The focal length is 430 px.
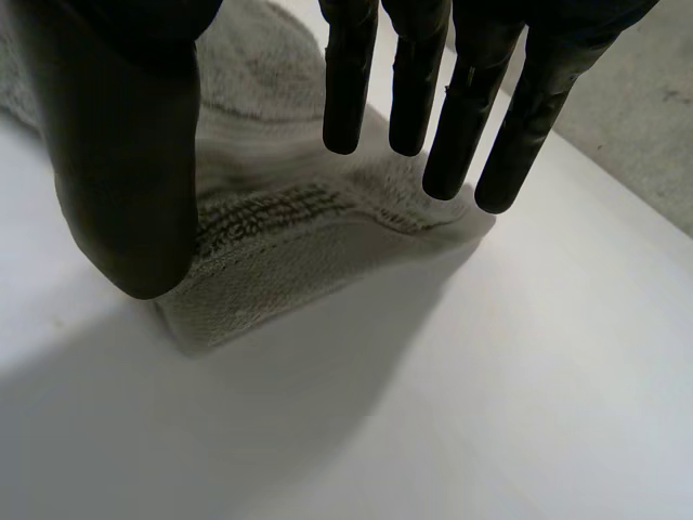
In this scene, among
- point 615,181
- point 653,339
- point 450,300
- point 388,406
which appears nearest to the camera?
point 388,406

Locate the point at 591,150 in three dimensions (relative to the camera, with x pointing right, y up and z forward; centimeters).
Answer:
(32.7, 14.0, 55.7)

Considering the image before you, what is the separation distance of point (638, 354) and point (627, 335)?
17 mm

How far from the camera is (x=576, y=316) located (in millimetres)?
349

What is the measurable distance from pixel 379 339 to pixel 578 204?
33.1cm

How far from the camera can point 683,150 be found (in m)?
0.51

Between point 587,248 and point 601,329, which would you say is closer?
point 601,329

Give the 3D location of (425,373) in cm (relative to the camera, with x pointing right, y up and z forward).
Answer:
(5.1, -7.2, 26.3)

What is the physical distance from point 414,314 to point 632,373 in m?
0.20

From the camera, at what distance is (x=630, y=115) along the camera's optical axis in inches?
20.54

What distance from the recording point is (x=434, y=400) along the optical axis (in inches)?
10.05

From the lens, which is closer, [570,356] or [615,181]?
[570,356]

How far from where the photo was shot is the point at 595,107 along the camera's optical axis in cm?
53.8

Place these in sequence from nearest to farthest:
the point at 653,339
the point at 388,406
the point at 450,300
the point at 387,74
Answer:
the point at 388,406, the point at 450,300, the point at 653,339, the point at 387,74

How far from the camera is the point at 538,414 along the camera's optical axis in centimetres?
27.9

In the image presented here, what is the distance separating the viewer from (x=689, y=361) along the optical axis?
377mm

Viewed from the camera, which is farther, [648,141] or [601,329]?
[648,141]

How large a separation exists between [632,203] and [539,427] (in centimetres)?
39.0

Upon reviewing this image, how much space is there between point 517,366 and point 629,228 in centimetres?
29.9

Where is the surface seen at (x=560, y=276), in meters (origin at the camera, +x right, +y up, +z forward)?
(0.191, -0.018, 0.373)

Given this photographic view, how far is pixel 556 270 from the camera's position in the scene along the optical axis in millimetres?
376

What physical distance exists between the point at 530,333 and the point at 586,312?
7.7cm

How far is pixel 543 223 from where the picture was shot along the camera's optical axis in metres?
0.41
